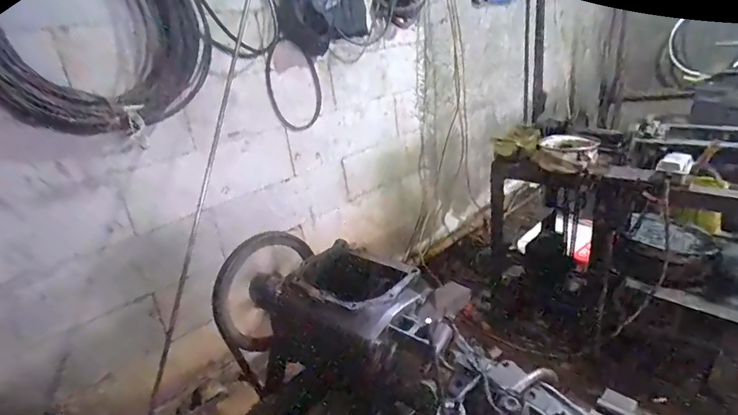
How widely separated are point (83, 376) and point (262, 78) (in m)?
1.061

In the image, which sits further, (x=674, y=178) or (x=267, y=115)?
(x=267, y=115)

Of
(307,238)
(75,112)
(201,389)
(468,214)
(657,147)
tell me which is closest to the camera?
(75,112)

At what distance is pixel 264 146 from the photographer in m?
1.550

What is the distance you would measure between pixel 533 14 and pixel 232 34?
1.882 meters

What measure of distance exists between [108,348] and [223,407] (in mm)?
391

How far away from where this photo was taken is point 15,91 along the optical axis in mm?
795

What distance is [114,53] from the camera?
3.798 ft

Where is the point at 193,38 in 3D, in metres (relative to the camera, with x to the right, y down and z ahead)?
(-0.482, -0.463, 1.214)

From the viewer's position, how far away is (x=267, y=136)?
1.548 meters

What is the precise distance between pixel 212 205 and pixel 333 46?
726 mm

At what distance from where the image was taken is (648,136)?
1.365 metres

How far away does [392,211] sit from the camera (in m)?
2.089

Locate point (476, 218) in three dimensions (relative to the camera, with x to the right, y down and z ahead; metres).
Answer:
(0.613, 0.061, 2.529)

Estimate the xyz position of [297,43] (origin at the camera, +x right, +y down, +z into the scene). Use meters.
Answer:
(-0.250, -0.575, 1.557)

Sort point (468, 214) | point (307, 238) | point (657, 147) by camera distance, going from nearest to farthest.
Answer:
1. point (657, 147)
2. point (307, 238)
3. point (468, 214)

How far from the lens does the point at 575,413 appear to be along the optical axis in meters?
0.498

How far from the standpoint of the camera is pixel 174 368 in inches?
57.78

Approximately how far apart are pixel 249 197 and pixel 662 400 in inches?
58.44

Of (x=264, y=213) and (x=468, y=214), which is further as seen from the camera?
(x=468, y=214)

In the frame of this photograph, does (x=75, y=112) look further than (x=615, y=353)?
No

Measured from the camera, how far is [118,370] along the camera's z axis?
4.524ft

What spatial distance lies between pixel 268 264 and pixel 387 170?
1.243 m
